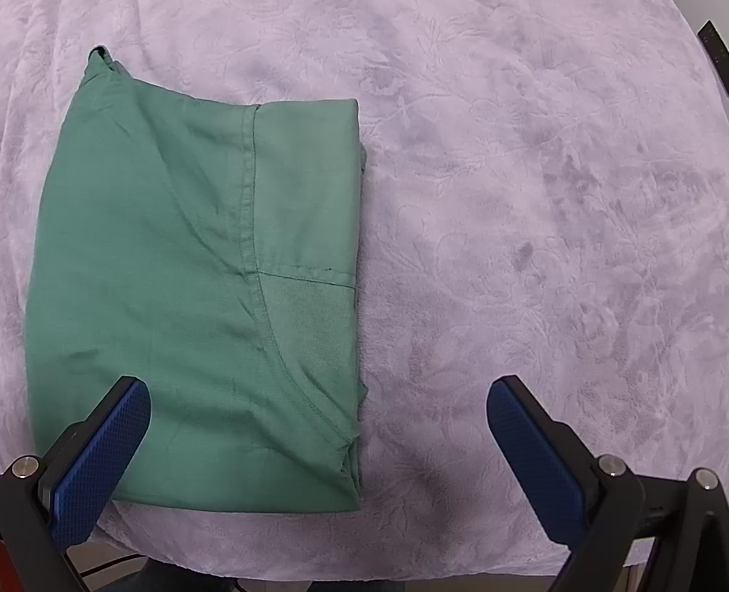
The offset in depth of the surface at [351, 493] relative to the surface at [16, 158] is -4.6 centimetres.
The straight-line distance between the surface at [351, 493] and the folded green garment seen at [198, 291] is 16.3 centimetres.
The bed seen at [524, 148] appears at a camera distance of 29.7 centimetres.
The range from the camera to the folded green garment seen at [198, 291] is 24.0 centimetres.
